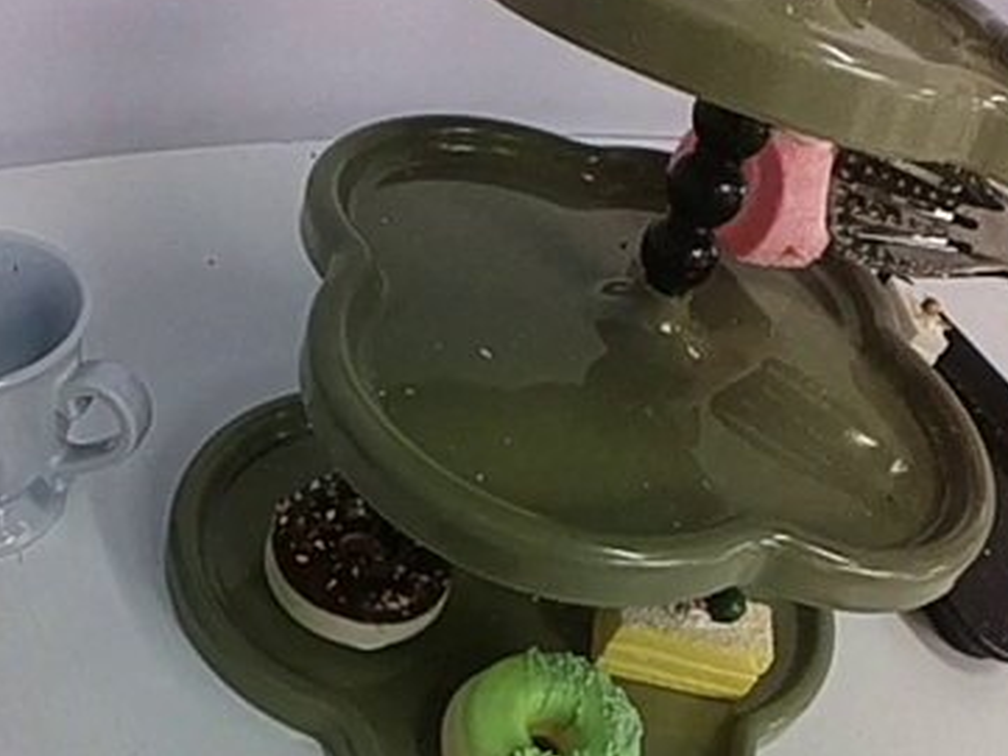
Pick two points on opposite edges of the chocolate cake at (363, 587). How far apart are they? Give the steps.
True size ≈ 6.7 cm
Edge pixels: (274, 512), (417, 632)
Apparent size = √((417 − 274)² + (632 − 512)²) = 187 px
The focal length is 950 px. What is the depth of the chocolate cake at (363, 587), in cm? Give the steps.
Depth = focal length × true size / apparent size = 950 × 6.7 / 187 = 34.0 cm
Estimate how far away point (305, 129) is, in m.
0.603
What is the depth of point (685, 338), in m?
0.283
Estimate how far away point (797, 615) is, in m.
0.392
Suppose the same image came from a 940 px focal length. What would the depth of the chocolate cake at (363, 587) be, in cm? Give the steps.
Depth = focal length × true size / apparent size = 940 × 6.7 / 187 = 33.7 cm
